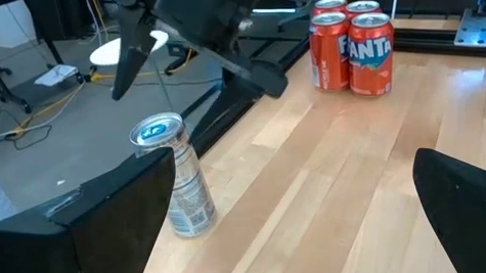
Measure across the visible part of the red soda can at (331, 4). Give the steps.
Actual size ≈ 5.5 cm
Endpoints: (314, 7), (346, 3)
Size in the image = √((346 - 314)² + (7 - 3)²) = 32 px
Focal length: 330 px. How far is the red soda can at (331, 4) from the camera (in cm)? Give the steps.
Depth = focal length · actual size / size in the image = 330 · 5.5 / 32 = 56.7 cm
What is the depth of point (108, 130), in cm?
253.2
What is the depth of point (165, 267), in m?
0.34
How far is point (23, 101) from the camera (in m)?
3.24
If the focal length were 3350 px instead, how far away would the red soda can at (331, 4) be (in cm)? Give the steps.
Depth = focal length · actual size / size in the image = 3350 · 5.5 / 32 = 575.8 cm
